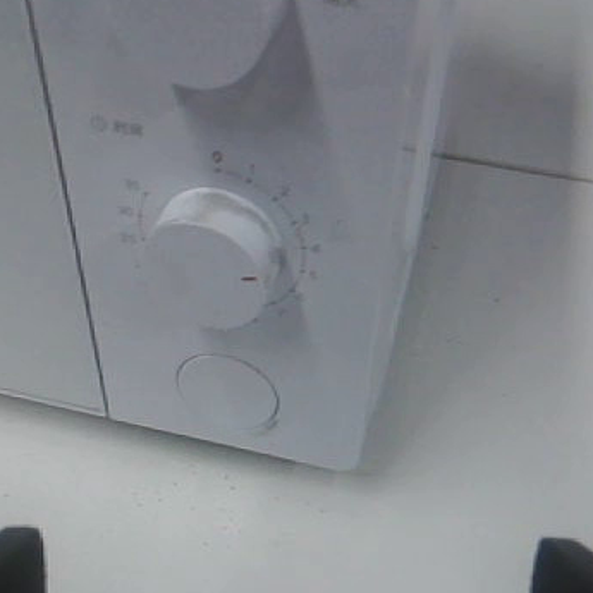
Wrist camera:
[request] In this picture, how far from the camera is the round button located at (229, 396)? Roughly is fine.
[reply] Close to 28 cm.
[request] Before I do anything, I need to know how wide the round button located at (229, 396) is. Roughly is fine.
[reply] Somewhere near 3 cm.
